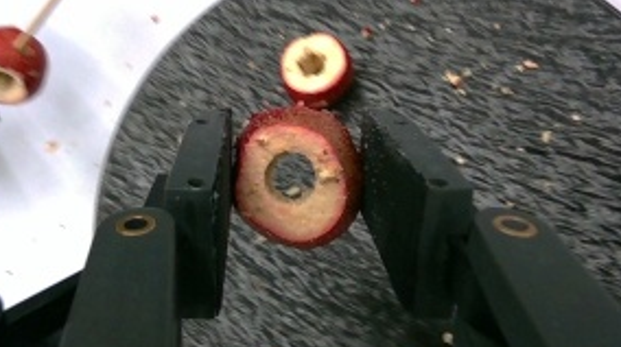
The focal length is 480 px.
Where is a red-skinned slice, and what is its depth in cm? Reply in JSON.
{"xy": [305, 221], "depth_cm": 9.0}
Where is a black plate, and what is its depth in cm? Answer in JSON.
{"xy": [578, 136], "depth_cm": 15.1}
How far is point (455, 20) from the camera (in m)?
0.18
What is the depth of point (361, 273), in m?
0.16
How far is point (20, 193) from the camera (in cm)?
25.2
